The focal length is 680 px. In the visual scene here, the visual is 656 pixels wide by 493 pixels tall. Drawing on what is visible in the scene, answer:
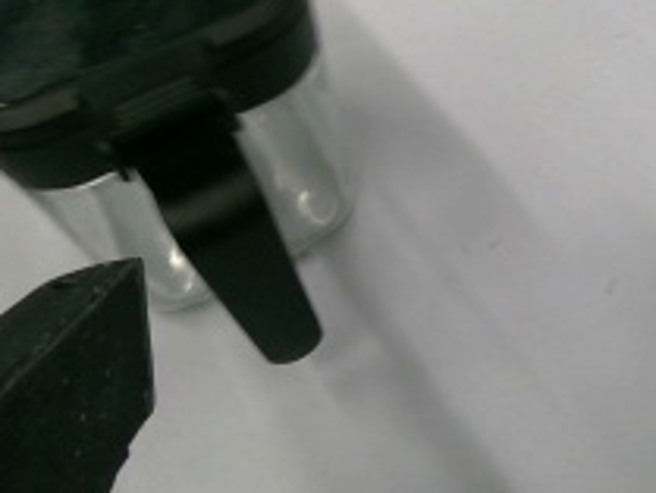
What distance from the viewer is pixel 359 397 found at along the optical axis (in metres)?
0.18

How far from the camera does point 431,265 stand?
19.5cm

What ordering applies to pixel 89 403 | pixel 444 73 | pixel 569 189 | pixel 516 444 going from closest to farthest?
1. pixel 89 403
2. pixel 516 444
3. pixel 569 189
4. pixel 444 73

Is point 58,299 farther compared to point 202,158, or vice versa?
point 202,158

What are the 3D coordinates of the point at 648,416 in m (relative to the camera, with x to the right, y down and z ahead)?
(0.080, 0.043, 0.164)

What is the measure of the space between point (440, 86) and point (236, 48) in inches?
4.58

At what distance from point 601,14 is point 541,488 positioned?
0.528 feet

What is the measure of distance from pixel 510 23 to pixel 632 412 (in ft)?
0.45

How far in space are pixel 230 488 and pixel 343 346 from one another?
46 mm

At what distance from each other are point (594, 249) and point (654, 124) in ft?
0.16

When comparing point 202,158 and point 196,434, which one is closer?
point 202,158

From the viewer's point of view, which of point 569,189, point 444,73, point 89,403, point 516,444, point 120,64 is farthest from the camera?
point 444,73

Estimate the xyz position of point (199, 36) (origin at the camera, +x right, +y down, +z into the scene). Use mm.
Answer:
(-22, -37, 124)

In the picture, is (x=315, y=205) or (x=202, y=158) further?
(x=315, y=205)

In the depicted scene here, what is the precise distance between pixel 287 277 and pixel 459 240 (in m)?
0.07

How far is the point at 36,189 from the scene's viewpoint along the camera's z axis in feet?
0.45

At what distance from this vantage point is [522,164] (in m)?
0.20

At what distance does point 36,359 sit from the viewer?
0.07 metres

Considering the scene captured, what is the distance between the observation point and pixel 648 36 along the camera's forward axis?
0.22 meters

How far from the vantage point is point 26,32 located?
0.432 ft

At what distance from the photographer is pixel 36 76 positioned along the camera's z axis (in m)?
0.13

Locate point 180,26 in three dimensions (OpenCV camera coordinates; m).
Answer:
(-0.026, -0.040, 0.125)

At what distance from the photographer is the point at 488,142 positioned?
21.1 cm
